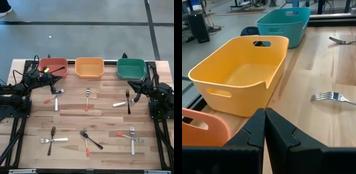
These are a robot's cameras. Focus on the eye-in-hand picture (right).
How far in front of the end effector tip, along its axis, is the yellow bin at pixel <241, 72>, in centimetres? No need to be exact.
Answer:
~29 centimetres
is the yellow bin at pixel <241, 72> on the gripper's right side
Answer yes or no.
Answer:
no
